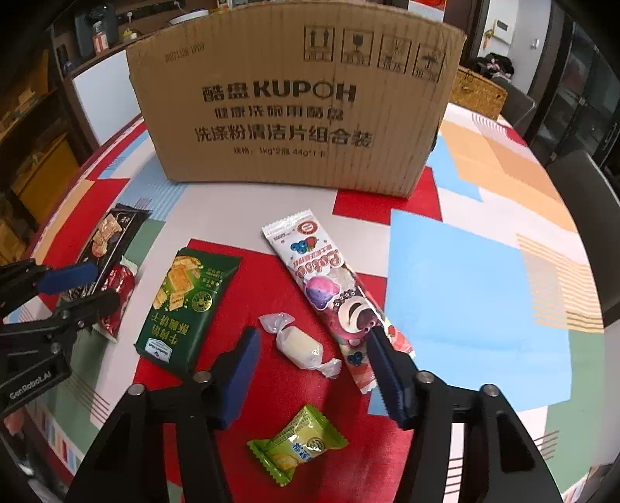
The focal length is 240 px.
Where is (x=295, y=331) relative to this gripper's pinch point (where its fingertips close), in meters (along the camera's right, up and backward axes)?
(-0.011, 0.000, -0.002)

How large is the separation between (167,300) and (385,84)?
194 millimetres

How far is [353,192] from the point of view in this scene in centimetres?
19.9

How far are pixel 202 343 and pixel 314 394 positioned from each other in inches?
2.87

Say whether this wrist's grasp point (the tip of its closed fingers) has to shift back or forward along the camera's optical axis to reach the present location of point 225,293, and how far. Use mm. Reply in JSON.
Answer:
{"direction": "forward", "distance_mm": 22}

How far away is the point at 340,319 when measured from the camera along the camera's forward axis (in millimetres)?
133

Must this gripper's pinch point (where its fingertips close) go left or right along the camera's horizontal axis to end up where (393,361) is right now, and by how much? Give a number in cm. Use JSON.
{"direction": "right", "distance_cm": 3.0}

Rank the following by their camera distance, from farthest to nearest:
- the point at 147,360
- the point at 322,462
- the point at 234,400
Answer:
the point at 147,360 → the point at 322,462 → the point at 234,400

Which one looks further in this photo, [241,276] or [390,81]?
[241,276]

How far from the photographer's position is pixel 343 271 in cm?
14.9

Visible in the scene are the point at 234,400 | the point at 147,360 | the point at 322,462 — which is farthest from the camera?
the point at 147,360

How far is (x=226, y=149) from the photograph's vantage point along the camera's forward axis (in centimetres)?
16.6

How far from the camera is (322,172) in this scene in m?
0.180

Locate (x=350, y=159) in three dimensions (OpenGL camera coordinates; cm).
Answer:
(2.8, 8.1, -16.6)

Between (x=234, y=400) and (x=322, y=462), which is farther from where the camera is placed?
(x=322, y=462)

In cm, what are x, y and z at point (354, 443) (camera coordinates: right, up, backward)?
(2.3, -9.9, -10.6)

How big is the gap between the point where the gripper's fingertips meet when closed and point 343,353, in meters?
0.020

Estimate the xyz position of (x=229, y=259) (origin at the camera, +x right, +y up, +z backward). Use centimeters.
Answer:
(-5.8, 0.5, -15.9)

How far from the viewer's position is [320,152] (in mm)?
163

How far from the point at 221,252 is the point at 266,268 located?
0.123 ft

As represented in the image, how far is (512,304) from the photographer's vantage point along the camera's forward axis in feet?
0.486

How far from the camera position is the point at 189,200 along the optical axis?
19.5 cm

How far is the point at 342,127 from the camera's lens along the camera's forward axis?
0.142 metres

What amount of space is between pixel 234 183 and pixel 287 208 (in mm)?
62

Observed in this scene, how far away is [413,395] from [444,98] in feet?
0.536

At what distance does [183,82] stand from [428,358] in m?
0.248

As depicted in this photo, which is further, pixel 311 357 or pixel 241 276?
pixel 241 276
